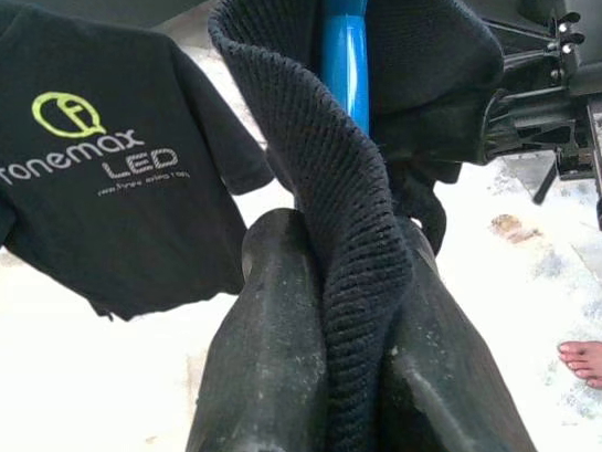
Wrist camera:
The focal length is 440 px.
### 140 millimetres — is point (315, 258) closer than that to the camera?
Yep

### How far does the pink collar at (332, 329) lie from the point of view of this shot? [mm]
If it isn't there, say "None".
None

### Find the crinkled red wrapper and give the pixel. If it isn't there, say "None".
None

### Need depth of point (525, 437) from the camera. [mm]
About 55 millimetres from the camera.

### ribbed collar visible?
Yep

